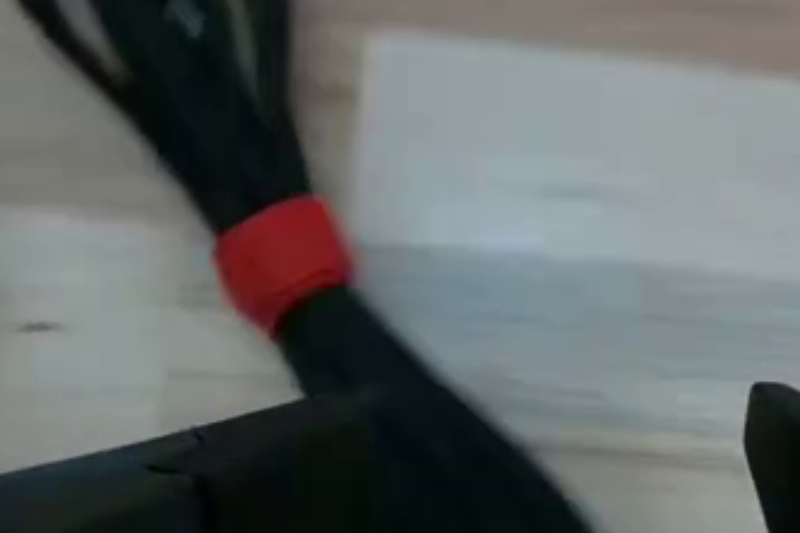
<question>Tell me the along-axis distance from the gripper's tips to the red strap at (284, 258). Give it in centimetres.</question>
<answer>Approx. 2.6 centimetres.</answer>
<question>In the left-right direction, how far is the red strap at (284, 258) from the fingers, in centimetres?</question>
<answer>Left by 4.5 centimetres.</answer>
